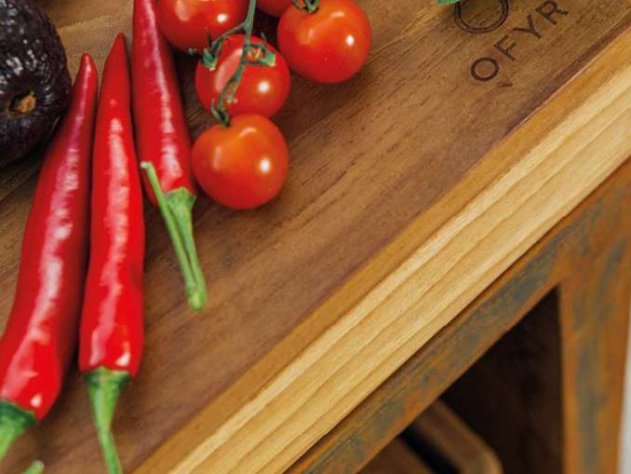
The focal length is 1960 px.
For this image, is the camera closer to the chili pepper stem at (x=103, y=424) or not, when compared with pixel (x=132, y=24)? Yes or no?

yes

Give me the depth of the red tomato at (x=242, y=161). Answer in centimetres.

59.3 centimetres

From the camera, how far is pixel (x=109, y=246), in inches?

23.2 inches

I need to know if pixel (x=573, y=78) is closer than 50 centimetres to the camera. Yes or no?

no

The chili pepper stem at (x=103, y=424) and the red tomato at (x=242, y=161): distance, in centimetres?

8.9 centimetres

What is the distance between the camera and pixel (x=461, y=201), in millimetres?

613 millimetres

